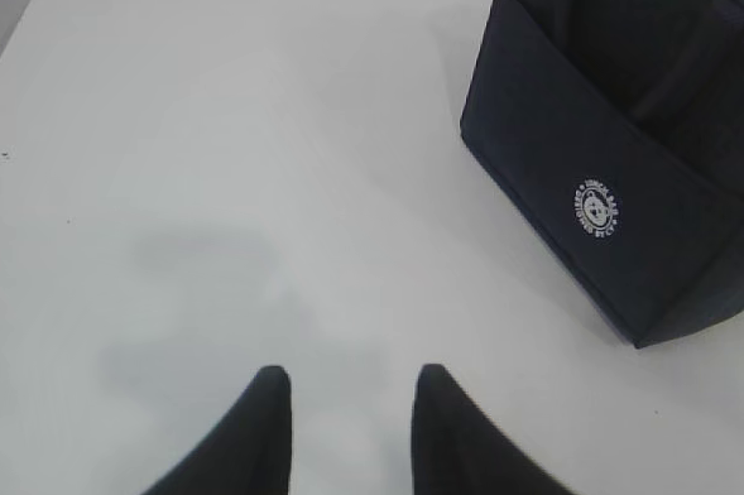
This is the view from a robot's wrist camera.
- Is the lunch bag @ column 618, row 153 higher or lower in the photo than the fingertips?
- Higher
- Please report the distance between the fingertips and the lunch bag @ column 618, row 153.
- About 24.1 centimeters
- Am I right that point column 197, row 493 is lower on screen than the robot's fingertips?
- Yes
